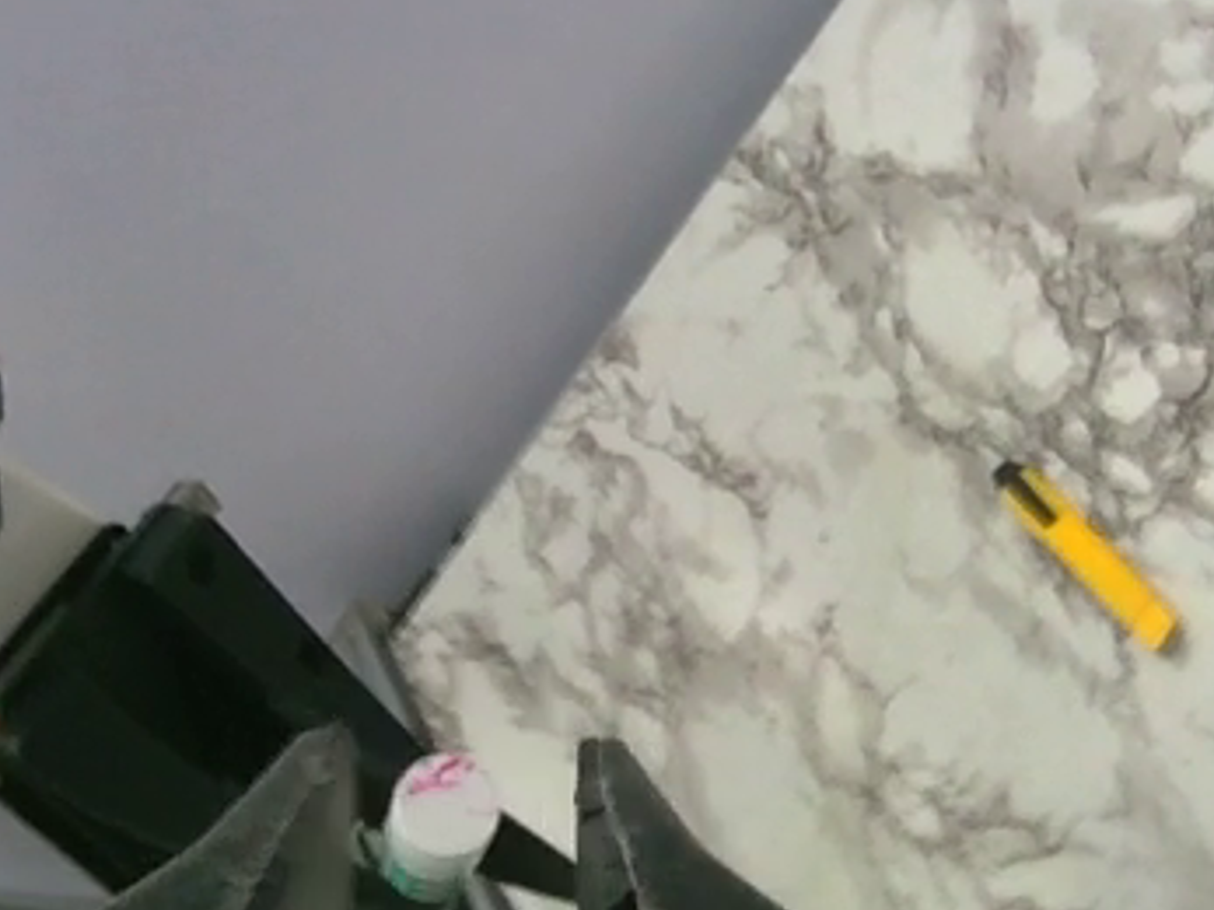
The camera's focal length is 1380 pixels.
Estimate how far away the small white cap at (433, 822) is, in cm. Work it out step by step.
Real size: about 1.9 cm
Edge pixels: (392, 802), (483, 847)
Size in pixels = sqrt((483 - 392)^2 + (847 - 802)^2) = 102 px
Distance from the camera = focal length * real size / size in pixels = 1380 * 1.9 / 102 = 25.7 cm
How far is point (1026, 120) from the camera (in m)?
0.581
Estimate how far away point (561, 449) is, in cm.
76.8
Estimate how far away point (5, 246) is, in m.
0.666
